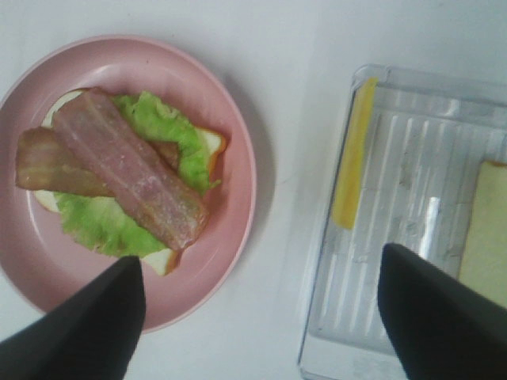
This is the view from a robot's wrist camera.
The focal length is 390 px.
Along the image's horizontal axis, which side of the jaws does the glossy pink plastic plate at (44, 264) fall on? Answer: left
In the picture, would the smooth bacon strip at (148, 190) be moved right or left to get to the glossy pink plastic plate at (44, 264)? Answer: left
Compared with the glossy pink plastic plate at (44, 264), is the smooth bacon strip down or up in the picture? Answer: up
